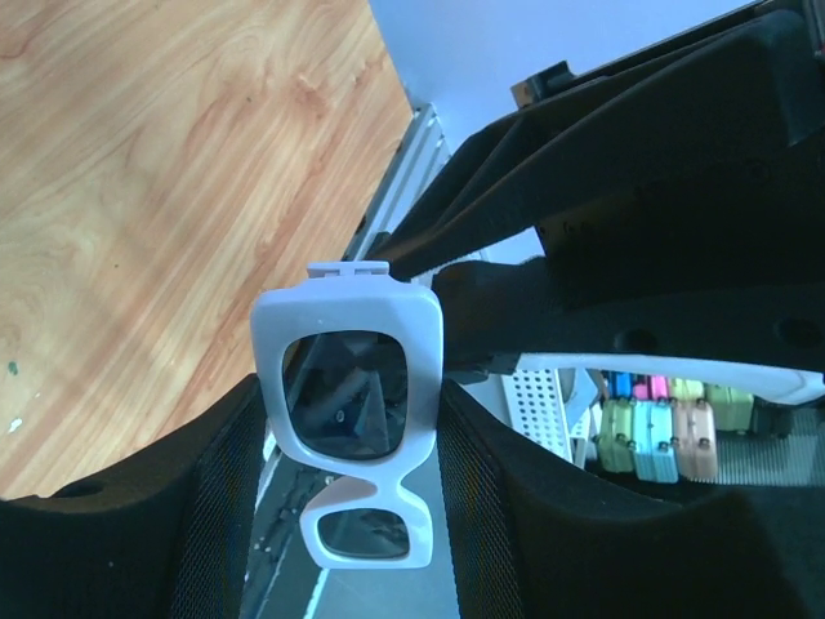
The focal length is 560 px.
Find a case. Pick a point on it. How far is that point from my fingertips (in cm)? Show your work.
Where the fingertips would meet: pixel (348, 384), depth ≈ 14.9 cm
Case: pixel (692, 419), depth ≈ 373.6 cm
Ahead = object depth - fingertip depth = 373.6 - 14.9 = 358.7 cm
Right of the fingertips ≈ 231.3 cm
Down from the fingertips ≈ 69.1 cm
Total distance = √(ahead² + right² + down²) = √(358.7² + 231.3² + 69.1²) = 432.4 cm
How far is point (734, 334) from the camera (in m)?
0.119
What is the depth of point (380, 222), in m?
0.542
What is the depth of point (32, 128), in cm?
25.7
